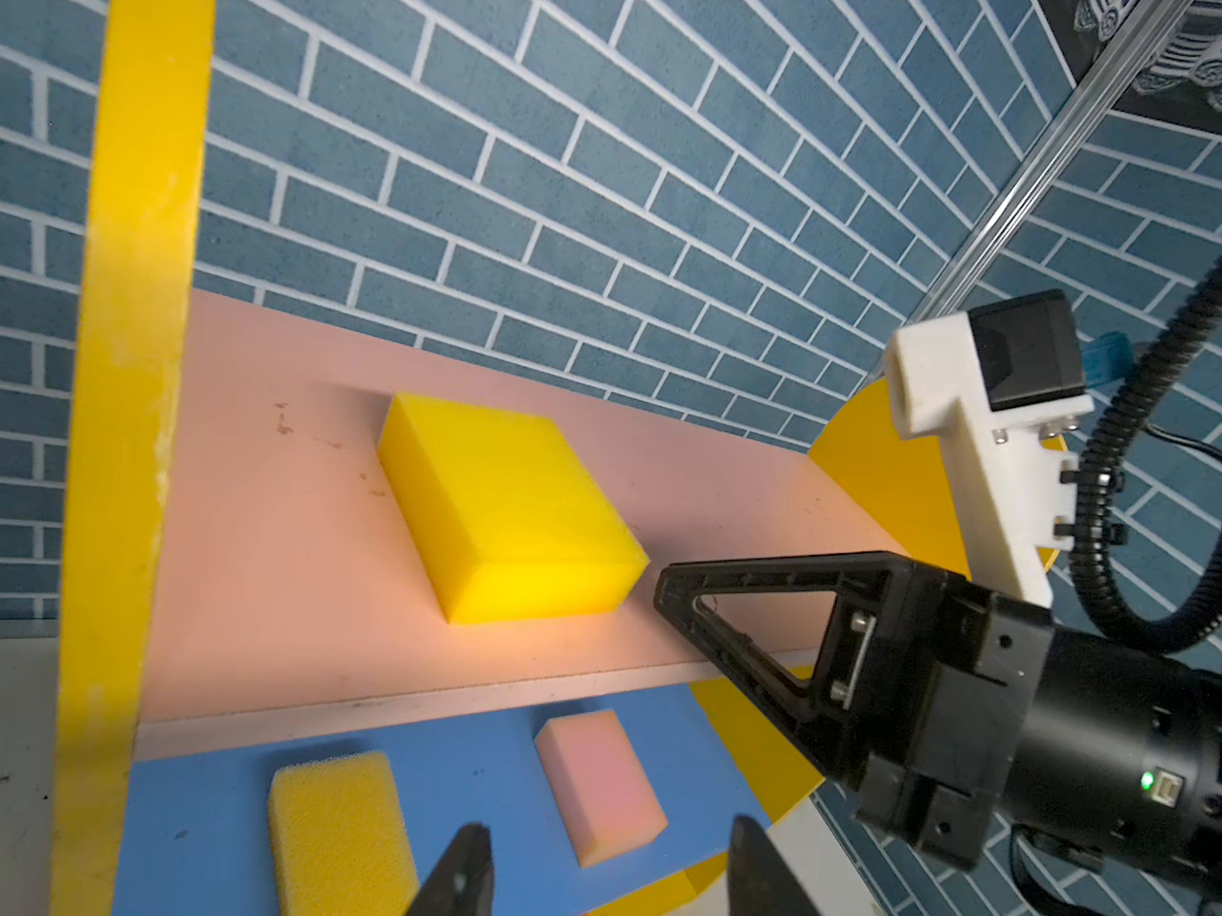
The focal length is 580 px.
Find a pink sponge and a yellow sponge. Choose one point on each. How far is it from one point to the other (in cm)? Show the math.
Pink sponge: pixel (593, 770), depth ≈ 45.6 cm
Yellow sponge: pixel (524, 539), depth ≈ 18.0 cm
Gap in the image plane ≈ 18.4 cm
Depth gap = 45.6 - 18.0 = 27.6 cm
Straight-line distance = √(gap in the image plane² + depth gap²) = √(18.4² + 27.6²) = 33.2 cm
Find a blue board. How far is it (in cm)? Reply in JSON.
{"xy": [195, 911], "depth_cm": 31.1}
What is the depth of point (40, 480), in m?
0.46
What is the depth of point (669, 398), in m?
0.71
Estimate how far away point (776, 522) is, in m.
0.37
